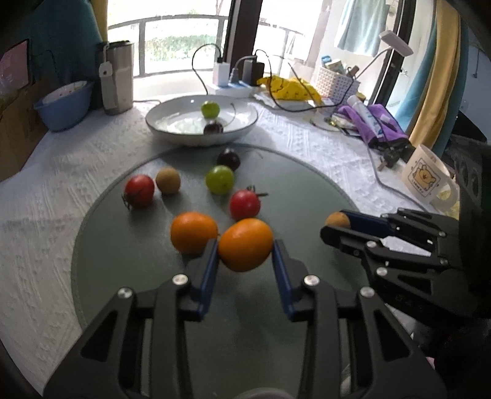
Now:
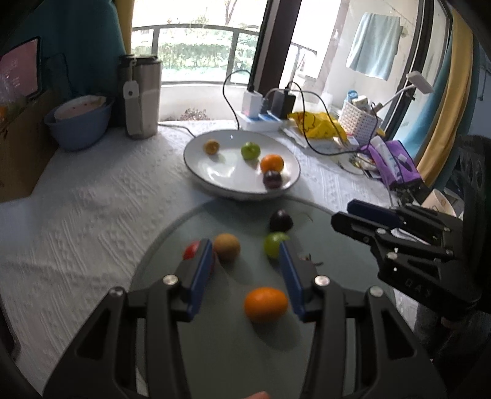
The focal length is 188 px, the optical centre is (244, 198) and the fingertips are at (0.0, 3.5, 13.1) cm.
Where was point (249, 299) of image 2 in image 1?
[176, 224]
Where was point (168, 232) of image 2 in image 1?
[123, 177]
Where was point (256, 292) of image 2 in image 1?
[183, 216]
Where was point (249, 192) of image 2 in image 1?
[193, 134]
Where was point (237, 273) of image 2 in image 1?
[176, 206]
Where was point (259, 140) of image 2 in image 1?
[221, 100]
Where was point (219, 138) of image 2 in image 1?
[182, 102]
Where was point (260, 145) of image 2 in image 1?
[219, 103]
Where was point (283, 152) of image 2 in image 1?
[244, 108]
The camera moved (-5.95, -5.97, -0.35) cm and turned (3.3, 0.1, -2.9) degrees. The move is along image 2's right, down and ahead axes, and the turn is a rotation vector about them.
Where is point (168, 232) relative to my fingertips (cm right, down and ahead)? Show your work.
Same point in image 1: (123, 177)
Lens distortion: too large to triangulate
Depth by eye ≈ 19.4 cm
Right of the camera ≈ -8.4 cm
Down from the camera ≈ 3.8 cm
Offset = (right, down, depth) - fingertips = (-8.4, 3.8, 19.4) - (0.0, 3.5, 13.1) = (-8.4, 0.3, 6.3) cm
Between the fingers? no
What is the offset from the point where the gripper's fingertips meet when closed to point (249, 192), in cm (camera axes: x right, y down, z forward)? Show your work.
Same point in image 1: (193, 134)
Lens distortion: small
Corrected for the turn = (193, 134) rotated by (-3.3, -0.1, 2.9) degrees = (197, 143)
Disparity in x = 197 - 249 = -52 px
Pixels from centre = 197 - 244 = -47 px
Depth = (focal length × move right - pixels from centre × move ahead) / disparity = (188 × (-5.95) - (-47) × (-0.35)) / (-52) = (-1118.6 - 16.45) / (-52) = -1135.05 / (-52) = 21.8 cm
Right of the camera = (x - centre x) × depth / focal length = (249 - 244) × 21.8 / 188 = 0.6 cm
Down from the camera = (y - centre y) × depth / focal length = (192 - 198) × 21.8 / 188 = -0.7 cm
Offset = (right, down, depth) - fingertips = (0.6, -0.7, 21.8) - (0.0, 3.5, 13.1) = (0.6, -4.2, 8.7) cm
Between the fingers? no
